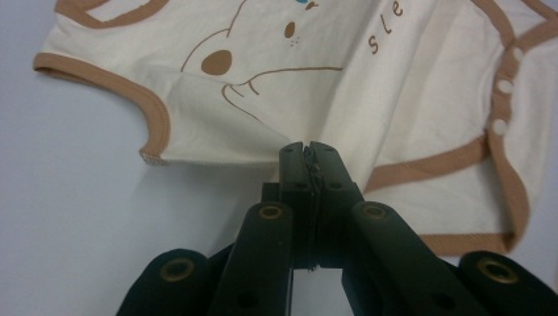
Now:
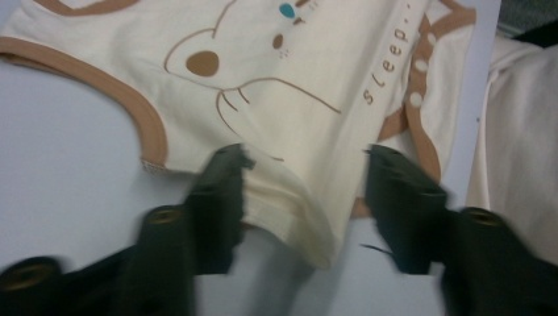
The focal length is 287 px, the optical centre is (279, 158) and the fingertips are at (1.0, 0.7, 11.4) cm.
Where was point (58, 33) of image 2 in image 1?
[88, 46]
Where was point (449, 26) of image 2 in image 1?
[539, 38]
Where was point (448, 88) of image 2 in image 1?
[537, 112]
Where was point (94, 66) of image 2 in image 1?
[118, 75]
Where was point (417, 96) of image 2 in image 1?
[501, 123]
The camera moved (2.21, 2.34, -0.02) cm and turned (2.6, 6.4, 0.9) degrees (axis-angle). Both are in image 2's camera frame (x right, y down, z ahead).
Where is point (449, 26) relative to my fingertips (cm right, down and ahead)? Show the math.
In image 1: (539, 38)
Lens distortion: small
Without the rotation = (539, 38) rotated by (-2.6, -6.4, -0.9) degrees = (481, 59)
Shift in y = 59 - 26 = 33 px
Pixels from centre = 59 - 158 = -99 px
Depth = (focal length × move down - pixels from centre × move ahead) / shift = (287 × 2.34 - (-99) × (-0.02)) / 33 = (671.58 - 1.98) / 33 = 669.6 / 33 = 20.3 cm
Right of the camera ≈ 12.2 cm
Down from the camera ≈ -9.4 cm
From the fingertips = (right, down, depth) - fingertips = (12.2, -9.4, 20.3) - (1.0, 0.7, 11.4) = (11.2, -10.1, 8.9) cm
Is that point where the fingertips would close? no
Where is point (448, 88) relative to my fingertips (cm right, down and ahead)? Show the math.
In image 1: (537, 112)
Lens distortion: small
Without the rotation = (537, 112) rotated by (-2.6, -6.4, -0.9) degrees = (482, 125)
Shift in y = 125 - 88 = 37 px
Pixels from centre = 125 - 158 = -33 px
Depth = (focal length × move down - pixels from centre × move ahead) / shift = (287 × 2.34 - (-33) × (-0.02)) / 37 = (671.58 - 0.66) / 37 = 670.92 / 37 = 18.1 cm
Right of the camera = (x - centre x) × depth / focal length = (448 - 279) × 18.1 / 287 = 10.7 cm
Down from the camera = (y - centre y) × depth / focal length = (88 - 158) × 18.1 / 287 = -4.4 cm
From the fingertips = (right, down, depth) - fingertips = (10.7, -4.4, 18.1) - (1.0, 0.7, 11.4) = (9.7, -5.1, 6.7) cm
Is that point where the fingertips would close? no
